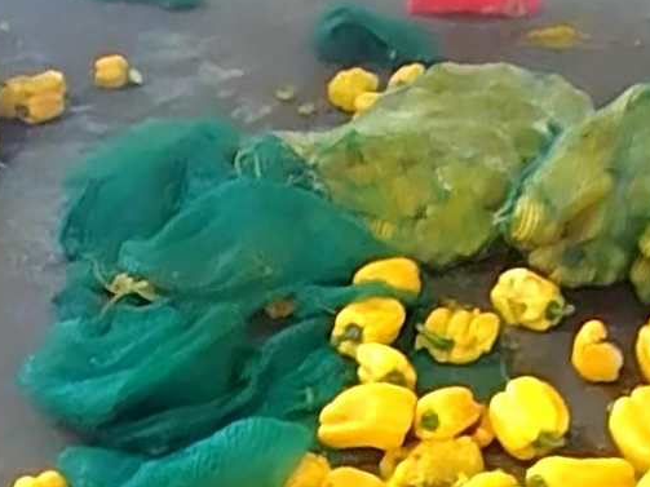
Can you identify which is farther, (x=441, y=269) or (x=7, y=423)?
(x=441, y=269)

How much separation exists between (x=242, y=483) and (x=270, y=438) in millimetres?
74

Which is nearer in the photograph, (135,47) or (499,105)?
(499,105)

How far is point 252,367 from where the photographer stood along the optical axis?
1.33 meters

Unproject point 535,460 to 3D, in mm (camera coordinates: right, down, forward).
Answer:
(249, 257, 1156)

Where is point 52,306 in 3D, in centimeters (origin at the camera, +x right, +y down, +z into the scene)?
(-41.1, 9.5, 150.4)

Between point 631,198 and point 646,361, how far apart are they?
0.25m

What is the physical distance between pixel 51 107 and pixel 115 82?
279 mm

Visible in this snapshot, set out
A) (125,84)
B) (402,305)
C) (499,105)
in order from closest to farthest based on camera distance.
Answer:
1. (402,305)
2. (499,105)
3. (125,84)

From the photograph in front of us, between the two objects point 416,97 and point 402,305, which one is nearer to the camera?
point 402,305

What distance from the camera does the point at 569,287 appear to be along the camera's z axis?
149.5 cm

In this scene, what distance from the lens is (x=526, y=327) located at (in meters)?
1.42

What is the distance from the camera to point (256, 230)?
1504mm

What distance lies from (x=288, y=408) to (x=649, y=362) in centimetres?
48.3

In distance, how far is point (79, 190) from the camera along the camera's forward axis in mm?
1756

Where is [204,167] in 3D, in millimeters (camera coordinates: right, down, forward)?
(-198, -127, 1631)

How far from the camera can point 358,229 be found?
1567 mm

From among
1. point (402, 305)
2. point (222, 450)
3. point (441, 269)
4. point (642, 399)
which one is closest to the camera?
point (222, 450)

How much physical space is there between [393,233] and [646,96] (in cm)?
44.8

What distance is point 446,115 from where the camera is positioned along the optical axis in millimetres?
1871

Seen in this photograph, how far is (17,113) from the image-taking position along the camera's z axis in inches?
83.54

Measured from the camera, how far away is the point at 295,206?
60.11 inches

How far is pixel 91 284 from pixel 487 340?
60.6cm
